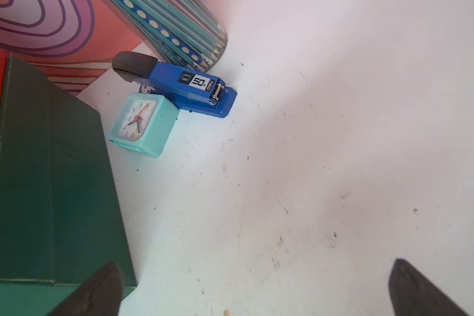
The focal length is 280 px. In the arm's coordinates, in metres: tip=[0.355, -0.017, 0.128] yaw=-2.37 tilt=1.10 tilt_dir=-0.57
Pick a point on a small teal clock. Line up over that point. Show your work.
Small teal clock: pixel (141, 125)
Where the gripper would land: (329, 297)
Error right in the image ~ -0.176 m
Error up in the image ~ 0.149 m
Image right, in the arm's axes = (cos(yaw), sin(yaw)) = (cos(-2.37), sin(-2.37)) = (-0.717, -0.697)
Image up, in the arm's axes = (-sin(yaw), cos(yaw)) = (0.697, -0.717)
Move = error right * image right + error up * image up = -0.176 * (-0.717, -0.697) + 0.149 * (0.697, -0.717) = (0.230, 0.016) m
Target = tip + move = (0.355, -0.017) + (0.230, 0.016) = (0.585, -0.001) m
Length of the move = sqrt(0.230**2 + 0.016**2) = 0.231 m
Lined up to begin with (within 0.02 m)? 0.231 >= 0.02, so no
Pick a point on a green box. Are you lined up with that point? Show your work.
Green box: pixel (48, 192)
Where the gripper would land: (329, 297)
Error right in the image ~ -0.200 m
Error up in the image ~ 0.065 m
Image right, in the arm's axes = (cos(yaw), sin(yaw)) = (cos(-2.37), sin(-2.37)) = (-0.717, -0.697)
Image up, in the arm's axes = (-sin(yaw), cos(yaw)) = (0.697, -0.717)
Move = error right * image right + error up * image up = -0.200 * (-0.717, -0.697) + 0.065 * (0.697, -0.717) = (0.189, 0.093) m
Target = tip + move = (0.355, -0.017) + (0.189, 0.093) = (0.544, 0.076) m
Length of the move = sqrt(0.189**2 + 0.093**2) = 0.211 m
Lined up (within 0.02 m)? 0.211 >= 0.02, so no
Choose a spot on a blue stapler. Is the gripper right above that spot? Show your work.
Blue stapler: pixel (183, 86)
Where the gripper would land: (329, 297)
Error right in the image ~ -0.116 m
Error up in the image ~ 0.172 m
Image right, in the arm's axes = (cos(yaw), sin(yaw)) = (cos(-2.37), sin(-2.37)) = (-0.717, -0.697)
Image up, in the arm's axes = (-sin(yaw), cos(yaw)) = (0.697, -0.717)
Move = error right * image right + error up * image up = -0.116 * (-0.717, -0.697) + 0.172 * (0.697, -0.717) = (0.203, -0.042) m
Target = tip + move = (0.355, -0.017) + (0.203, -0.042) = (0.558, -0.059) m
Length of the move = sqrt(0.203**2 + (-0.042)**2) = 0.207 m
Lined up (within 0.02 m)? 0.207 >= 0.02, so no
